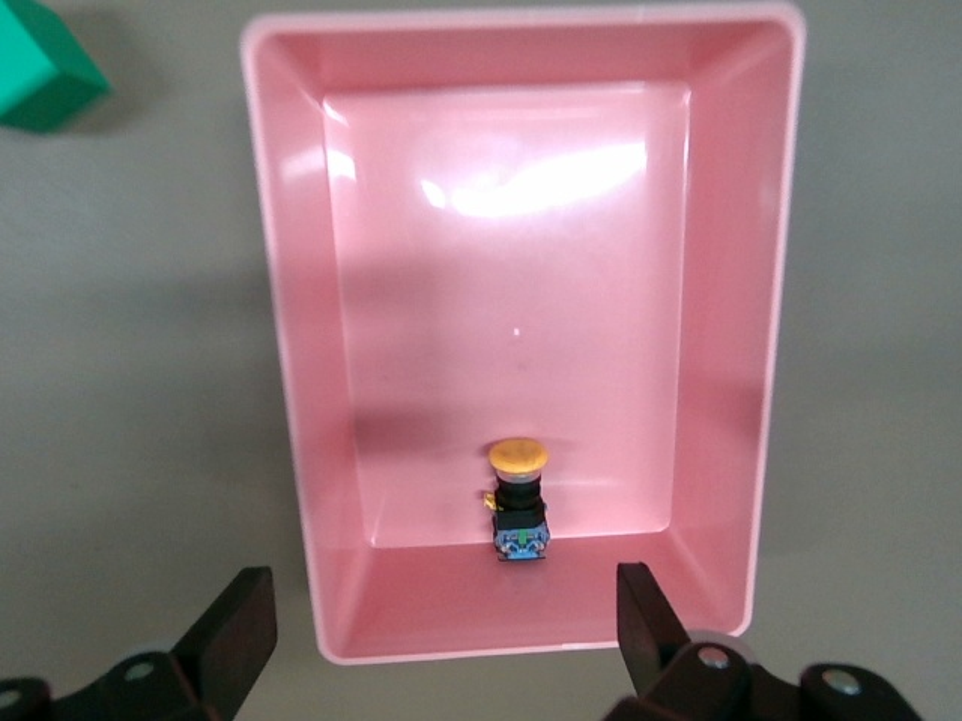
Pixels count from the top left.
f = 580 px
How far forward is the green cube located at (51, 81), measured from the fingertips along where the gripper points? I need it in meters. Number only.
0.158
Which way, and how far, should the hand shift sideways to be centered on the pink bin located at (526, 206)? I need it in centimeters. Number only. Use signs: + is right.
3.8
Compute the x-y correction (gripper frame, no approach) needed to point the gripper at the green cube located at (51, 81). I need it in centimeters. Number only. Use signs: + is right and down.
[-21.1, -18.8]
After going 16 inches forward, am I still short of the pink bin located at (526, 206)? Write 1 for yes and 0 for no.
0
